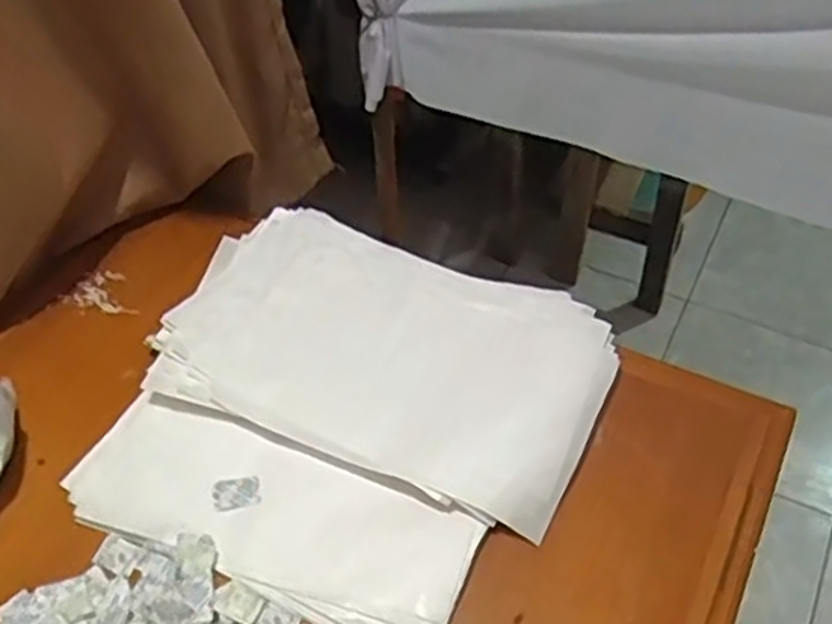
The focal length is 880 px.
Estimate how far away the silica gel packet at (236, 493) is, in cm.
79.4
